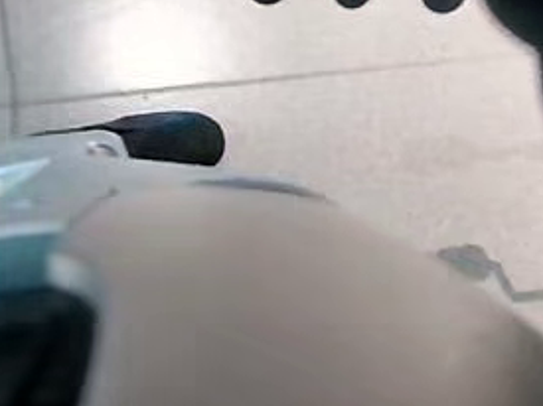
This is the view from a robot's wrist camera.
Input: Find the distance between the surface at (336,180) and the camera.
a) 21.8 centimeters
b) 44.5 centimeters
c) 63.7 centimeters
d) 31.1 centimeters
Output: c
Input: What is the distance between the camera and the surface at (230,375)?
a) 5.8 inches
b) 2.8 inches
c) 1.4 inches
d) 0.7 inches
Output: b
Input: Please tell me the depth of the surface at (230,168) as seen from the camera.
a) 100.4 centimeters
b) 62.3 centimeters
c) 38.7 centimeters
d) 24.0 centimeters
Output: b
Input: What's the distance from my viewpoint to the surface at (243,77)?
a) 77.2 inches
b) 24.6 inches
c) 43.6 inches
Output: b
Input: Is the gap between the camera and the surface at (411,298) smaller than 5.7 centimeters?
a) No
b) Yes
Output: a
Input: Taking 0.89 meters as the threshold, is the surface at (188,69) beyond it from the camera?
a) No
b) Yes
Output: a
